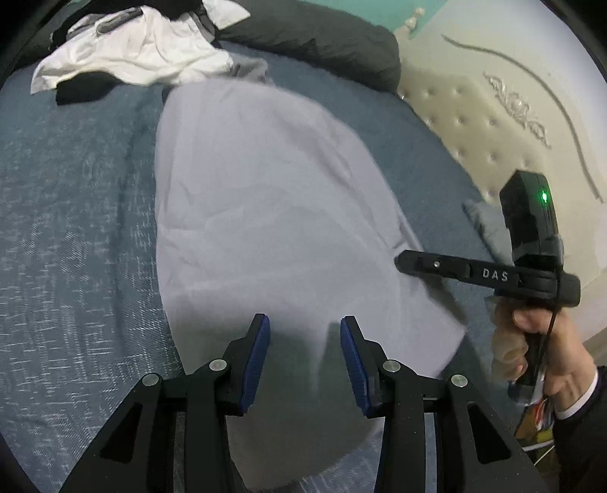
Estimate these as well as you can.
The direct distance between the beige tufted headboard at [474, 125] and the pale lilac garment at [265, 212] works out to 90.6 cm.
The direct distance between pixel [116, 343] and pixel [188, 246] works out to 8.4 cm.
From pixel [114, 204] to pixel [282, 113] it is 17.9 cm.
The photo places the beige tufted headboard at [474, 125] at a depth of 59.2 cm.
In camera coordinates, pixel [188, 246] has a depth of 13.5 cm.
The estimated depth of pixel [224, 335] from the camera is 11.8 cm.
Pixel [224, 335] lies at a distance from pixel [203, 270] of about 4.1 cm.
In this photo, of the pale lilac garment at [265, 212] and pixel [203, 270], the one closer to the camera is pixel [203, 270].
